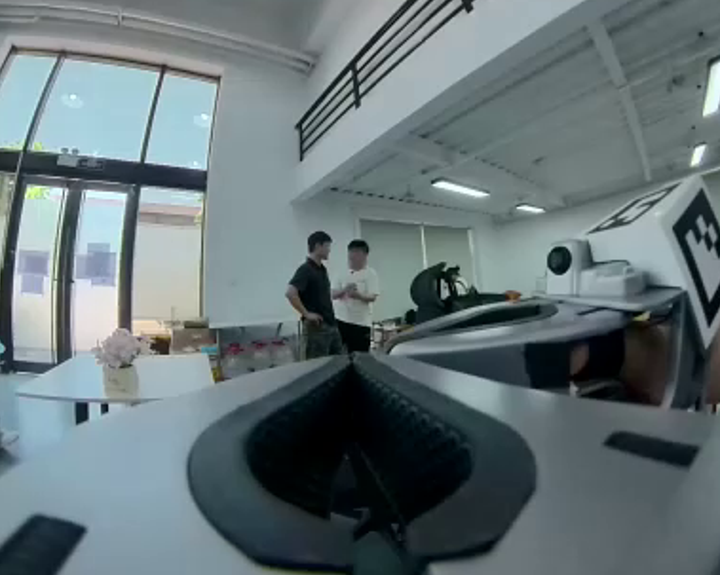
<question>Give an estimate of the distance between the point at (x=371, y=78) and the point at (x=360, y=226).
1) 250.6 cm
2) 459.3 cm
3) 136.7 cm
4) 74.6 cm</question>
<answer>1</answer>
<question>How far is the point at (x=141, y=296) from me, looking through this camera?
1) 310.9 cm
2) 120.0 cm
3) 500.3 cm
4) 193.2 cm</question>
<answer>1</answer>
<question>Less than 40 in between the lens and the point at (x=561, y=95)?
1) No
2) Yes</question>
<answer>1</answer>
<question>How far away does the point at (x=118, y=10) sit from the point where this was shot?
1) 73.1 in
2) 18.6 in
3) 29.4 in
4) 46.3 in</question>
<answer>1</answer>
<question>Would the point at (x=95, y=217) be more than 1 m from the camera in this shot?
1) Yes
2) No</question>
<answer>1</answer>
